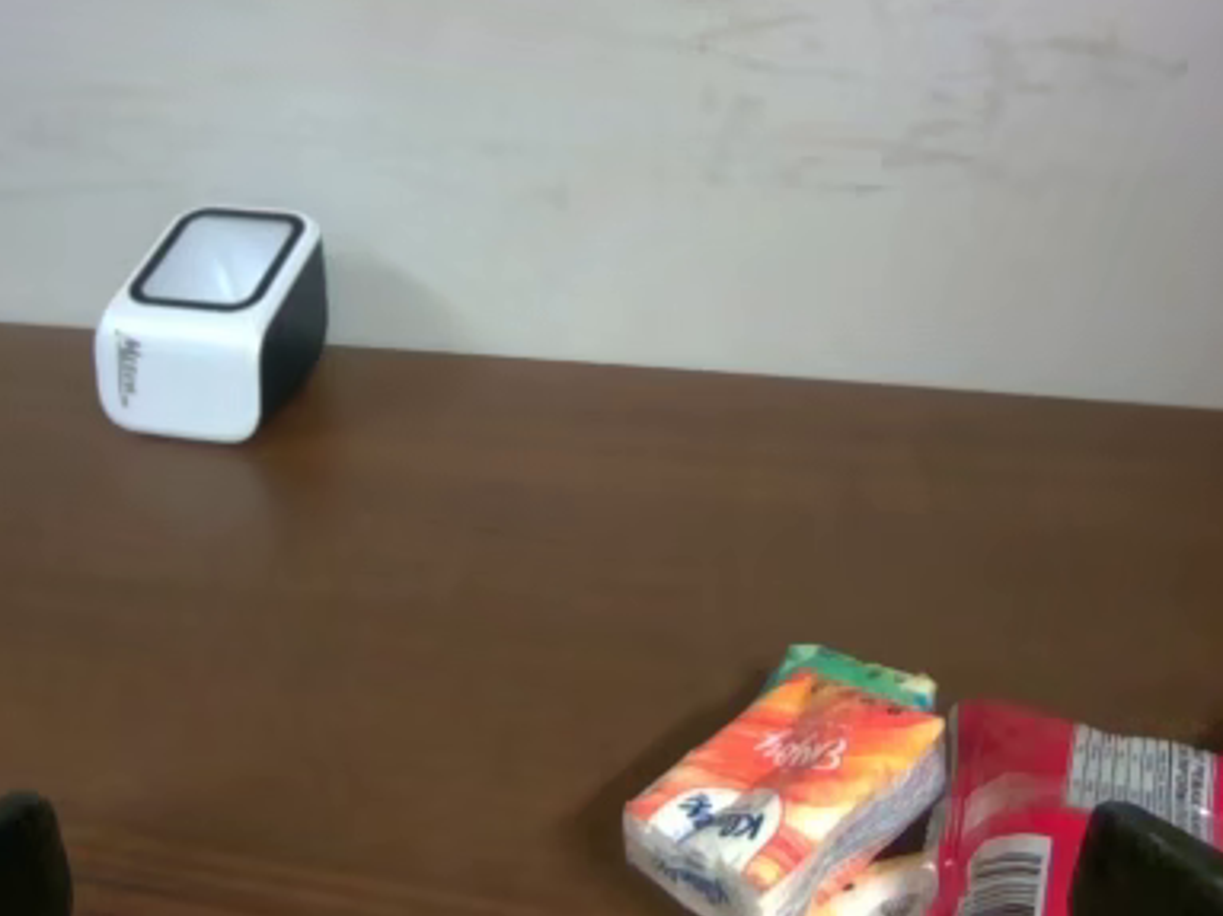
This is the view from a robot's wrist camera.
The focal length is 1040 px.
The orange snack pack at (x=799, y=793) has a depth from the camera of 260 mm.
From the image, the width of the orange snack pack at (x=799, y=793) is estimated at 51 mm.
